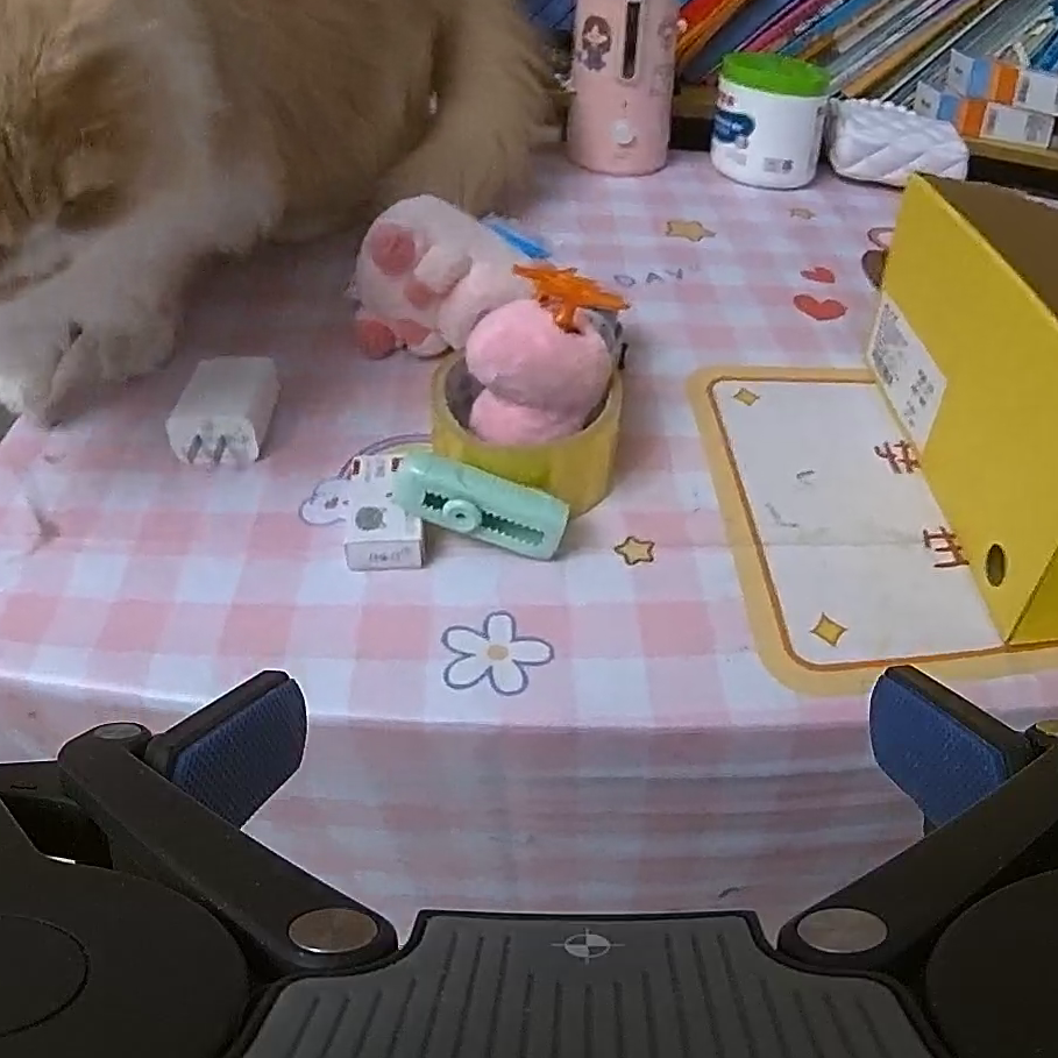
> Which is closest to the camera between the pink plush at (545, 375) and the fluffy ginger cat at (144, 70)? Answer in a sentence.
The nearer to the camera, of the pink plush at (545, 375) and the fluffy ginger cat at (144, 70), is the fluffy ginger cat.
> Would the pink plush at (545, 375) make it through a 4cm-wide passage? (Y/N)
N
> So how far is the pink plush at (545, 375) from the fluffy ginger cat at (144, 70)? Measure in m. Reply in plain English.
Straight-line distance, the pink plush at (545, 375) to the fluffy ginger cat at (144, 70): 0.203m.
